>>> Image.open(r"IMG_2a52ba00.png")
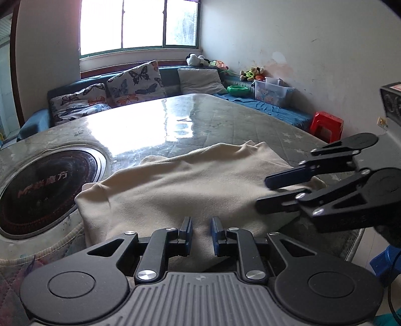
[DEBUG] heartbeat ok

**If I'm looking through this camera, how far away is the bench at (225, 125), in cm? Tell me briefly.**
The camera is 42.7 centimeters from the bench at (225, 125).

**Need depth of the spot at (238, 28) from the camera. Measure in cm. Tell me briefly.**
Its depth is about 201.5 centimeters.

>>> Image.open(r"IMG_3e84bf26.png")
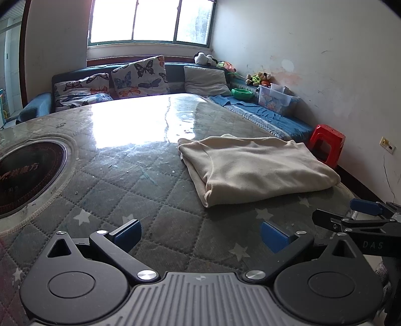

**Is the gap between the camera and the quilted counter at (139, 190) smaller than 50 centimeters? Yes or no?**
yes

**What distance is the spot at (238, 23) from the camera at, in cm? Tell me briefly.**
That's 207.9 centimeters.

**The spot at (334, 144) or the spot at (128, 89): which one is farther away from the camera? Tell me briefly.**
That's the spot at (128, 89).

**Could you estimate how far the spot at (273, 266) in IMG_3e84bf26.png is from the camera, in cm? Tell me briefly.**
6.5 centimeters from the camera.

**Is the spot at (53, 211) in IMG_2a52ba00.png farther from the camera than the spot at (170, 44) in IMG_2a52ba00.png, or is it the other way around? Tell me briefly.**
The spot at (170, 44) in IMG_2a52ba00.png is deeper.

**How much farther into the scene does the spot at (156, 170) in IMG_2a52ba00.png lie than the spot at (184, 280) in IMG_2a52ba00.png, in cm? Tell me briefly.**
My estimate is 17.2 centimeters.

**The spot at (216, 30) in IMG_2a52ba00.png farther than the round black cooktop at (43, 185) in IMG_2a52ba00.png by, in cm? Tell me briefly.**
The gap is 209.6 centimeters.

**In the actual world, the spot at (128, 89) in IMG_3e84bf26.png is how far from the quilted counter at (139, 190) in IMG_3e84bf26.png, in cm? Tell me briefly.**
Straight line: 185.6 centimeters.

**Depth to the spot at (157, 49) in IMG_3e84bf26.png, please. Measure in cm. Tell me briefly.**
It's about 229.8 centimeters away.

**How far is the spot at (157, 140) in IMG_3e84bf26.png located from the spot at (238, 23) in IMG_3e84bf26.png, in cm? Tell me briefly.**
Straight line: 289.7 centimeters.

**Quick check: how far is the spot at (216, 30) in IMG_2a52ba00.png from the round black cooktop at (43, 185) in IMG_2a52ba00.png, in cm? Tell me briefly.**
Roughly 319.0 centimeters.

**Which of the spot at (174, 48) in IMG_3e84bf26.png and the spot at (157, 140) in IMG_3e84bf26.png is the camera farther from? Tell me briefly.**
It's the spot at (174, 48) in IMG_3e84bf26.png.

